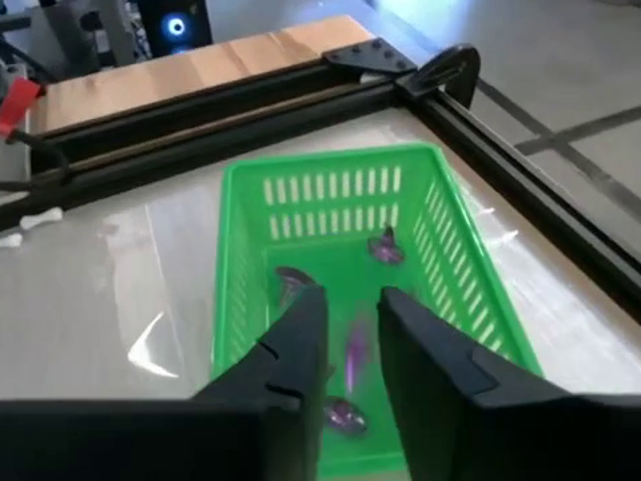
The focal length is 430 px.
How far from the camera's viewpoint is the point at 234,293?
18.3 centimetres

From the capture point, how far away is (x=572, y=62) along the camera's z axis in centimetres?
201.7

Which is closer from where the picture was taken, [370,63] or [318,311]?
[318,311]

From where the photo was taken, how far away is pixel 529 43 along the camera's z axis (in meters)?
2.150

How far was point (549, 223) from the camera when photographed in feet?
0.836

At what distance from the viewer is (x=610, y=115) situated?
173.3 cm

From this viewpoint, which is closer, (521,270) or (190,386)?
(190,386)

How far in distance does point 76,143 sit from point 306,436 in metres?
0.317

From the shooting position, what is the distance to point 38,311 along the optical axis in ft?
0.780

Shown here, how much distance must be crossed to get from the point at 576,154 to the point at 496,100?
42.0cm

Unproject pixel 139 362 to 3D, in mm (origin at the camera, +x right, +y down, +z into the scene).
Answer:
(-90, 61, 216)

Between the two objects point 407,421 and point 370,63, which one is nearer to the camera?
point 407,421

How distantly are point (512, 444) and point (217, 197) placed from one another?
10.36 inches

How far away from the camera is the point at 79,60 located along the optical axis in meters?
1.867

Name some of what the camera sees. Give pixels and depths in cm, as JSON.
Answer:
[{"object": "green basket", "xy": [295, 213], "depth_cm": 24.1}]

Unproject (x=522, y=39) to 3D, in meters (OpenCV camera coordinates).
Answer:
(1.031, -1.024, 2.184)

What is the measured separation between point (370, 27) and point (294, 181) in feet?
7.819

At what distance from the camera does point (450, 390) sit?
0.213 ft
